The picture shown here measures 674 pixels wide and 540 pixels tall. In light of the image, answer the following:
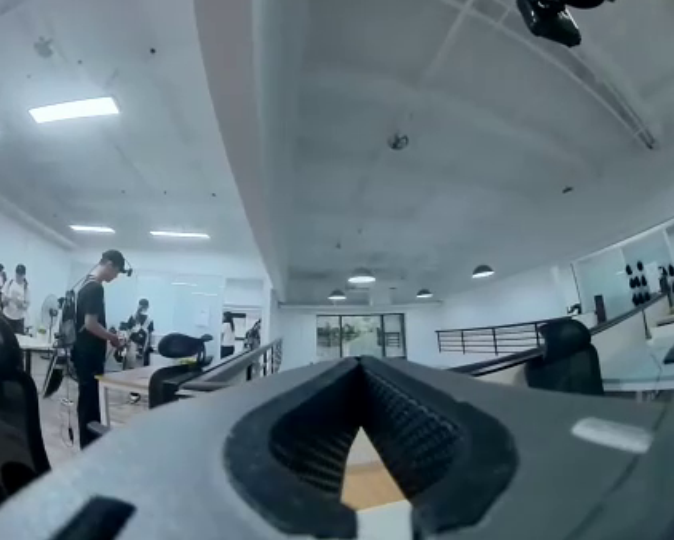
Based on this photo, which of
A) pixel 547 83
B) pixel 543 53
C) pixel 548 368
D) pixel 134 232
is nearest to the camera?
pixel 548 368

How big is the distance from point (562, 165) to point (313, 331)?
6.93m

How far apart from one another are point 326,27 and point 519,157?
3.30 m

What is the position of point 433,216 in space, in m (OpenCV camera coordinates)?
(2.017, -1.097, 4.711)

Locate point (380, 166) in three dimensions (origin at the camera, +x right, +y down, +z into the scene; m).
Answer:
(0.651, -1.539, 3.358)

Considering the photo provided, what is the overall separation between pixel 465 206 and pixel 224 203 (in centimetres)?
480.9

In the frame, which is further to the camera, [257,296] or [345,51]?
[257,296]

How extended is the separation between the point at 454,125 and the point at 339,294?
17.165ft

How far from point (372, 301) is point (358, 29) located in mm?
6560

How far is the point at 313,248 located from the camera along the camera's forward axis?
608.3cm

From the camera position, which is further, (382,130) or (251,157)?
(382,130)

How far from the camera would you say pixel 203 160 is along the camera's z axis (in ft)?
10.55

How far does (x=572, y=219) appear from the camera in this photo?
364.3 centimetres

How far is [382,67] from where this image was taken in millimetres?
1861

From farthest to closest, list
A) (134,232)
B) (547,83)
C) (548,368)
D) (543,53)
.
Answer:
1. (134,232)
2. (547,83)
3. (543,53)
4. (548,368)

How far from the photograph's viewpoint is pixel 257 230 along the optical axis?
2.34 metres

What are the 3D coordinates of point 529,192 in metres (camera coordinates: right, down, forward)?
(3.741, -1.428, 3.728)

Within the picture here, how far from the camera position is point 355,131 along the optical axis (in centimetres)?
271.7

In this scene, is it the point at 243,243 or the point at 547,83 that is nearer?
the point at 547,83

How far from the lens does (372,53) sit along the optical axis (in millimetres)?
1718

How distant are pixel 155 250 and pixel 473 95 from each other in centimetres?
642.8

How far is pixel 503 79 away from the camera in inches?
69.22

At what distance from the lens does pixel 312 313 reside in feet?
22.88
